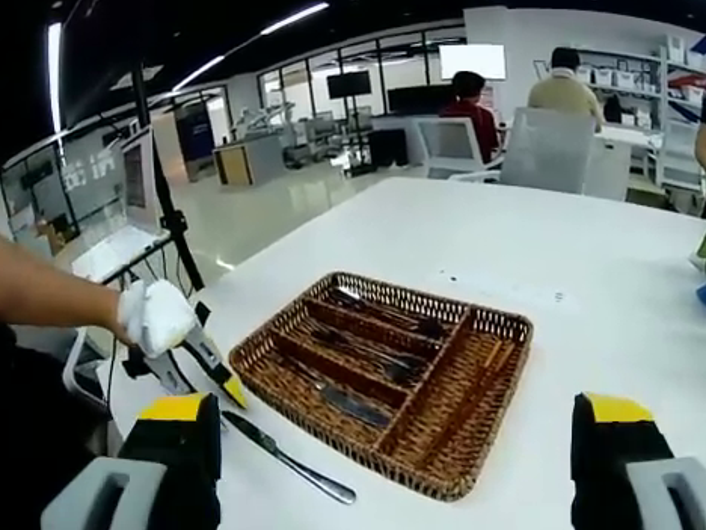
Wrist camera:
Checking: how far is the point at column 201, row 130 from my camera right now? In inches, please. It's roughly 216.1 inches from the lens.
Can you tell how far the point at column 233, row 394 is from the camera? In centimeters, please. It's roughly 36.7 centimeters from the lens.
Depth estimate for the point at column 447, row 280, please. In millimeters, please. Roughly 584 millimeters from the viewpoint.
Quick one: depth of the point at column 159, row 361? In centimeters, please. Its depth is about 30.7 centimeters.
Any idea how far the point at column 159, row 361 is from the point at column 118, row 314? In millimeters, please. Somewhere around 76 millimeters.
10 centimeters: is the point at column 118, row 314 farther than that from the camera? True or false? True
